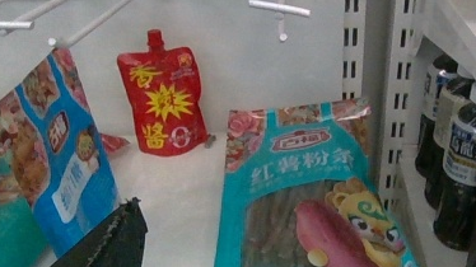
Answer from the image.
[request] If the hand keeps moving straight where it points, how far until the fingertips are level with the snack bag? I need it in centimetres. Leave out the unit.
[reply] 28.7
